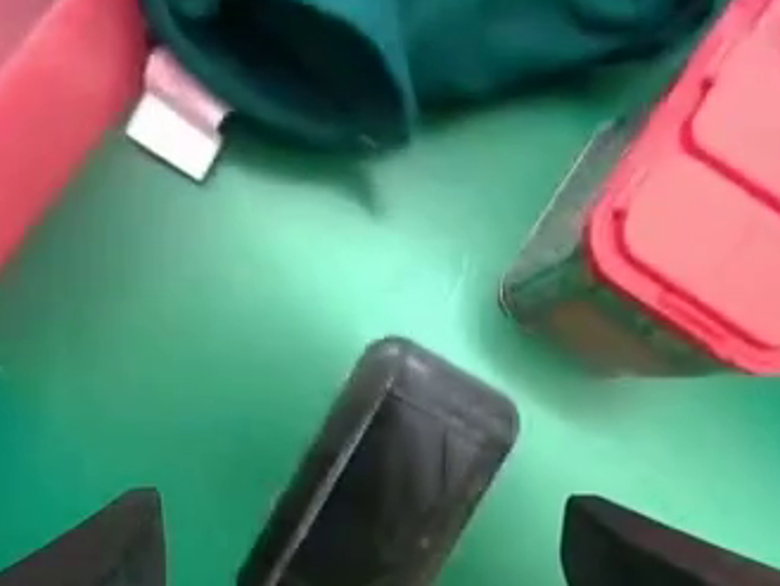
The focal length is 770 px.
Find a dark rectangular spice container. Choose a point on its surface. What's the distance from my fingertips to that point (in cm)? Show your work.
Where the fingertips would meet: at (374, 521), depth ≈ 10.9 cm
Dark rectangular spice container: at (378, 504), depth ≈ 13.8 cm
Ahead = object depth - fingertip depth = 13.8 - 10.9 = 2.9 cm
Right of the fingertips ≈ 0.3 cm
Down from the fingertips ≈ 0.2 cm
Distance = √(ahead² + right² + down²) = √(2.9² + 0.3² + 0.2²) = 2.9 cm
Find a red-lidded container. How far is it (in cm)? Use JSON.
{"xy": [764, 162], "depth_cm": 13.6}
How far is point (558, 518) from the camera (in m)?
0.220
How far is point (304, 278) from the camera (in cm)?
22.2
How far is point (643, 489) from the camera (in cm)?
21.9
